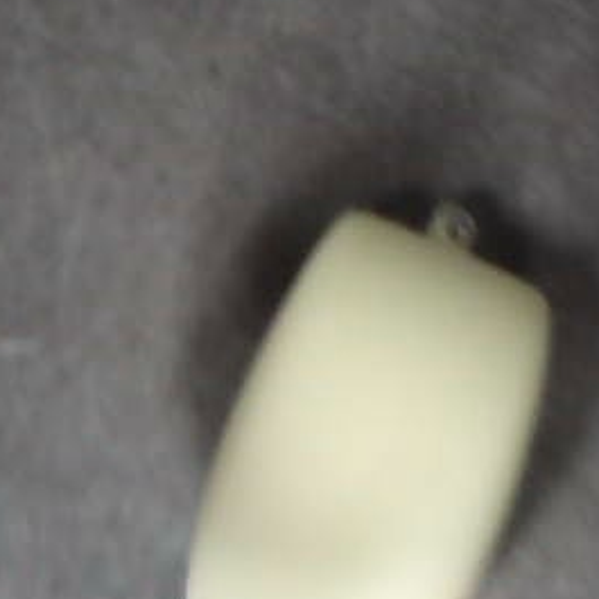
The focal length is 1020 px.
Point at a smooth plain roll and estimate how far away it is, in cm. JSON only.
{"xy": [376, 441], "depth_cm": 12.2}
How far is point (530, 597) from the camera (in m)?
0.161
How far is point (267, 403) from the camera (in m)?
0.126
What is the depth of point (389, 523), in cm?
12.1
